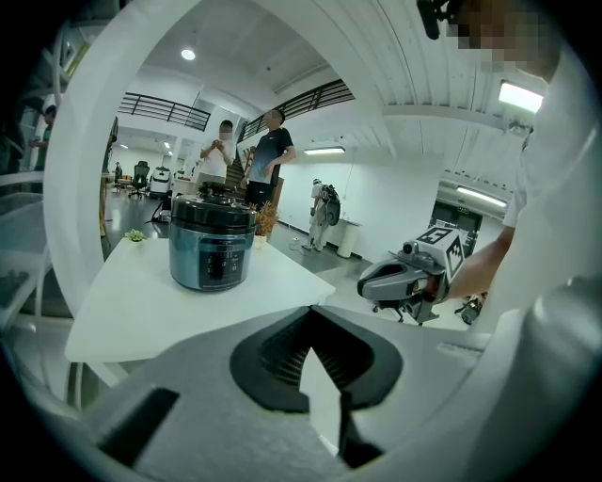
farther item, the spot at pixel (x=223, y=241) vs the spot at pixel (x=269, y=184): the spot at pixel (x=269, y=184)
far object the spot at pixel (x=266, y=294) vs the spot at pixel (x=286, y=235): the spot at pixel (x=286, y=235)
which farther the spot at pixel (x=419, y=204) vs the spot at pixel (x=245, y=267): the spot at pixel (x=419, y=204)
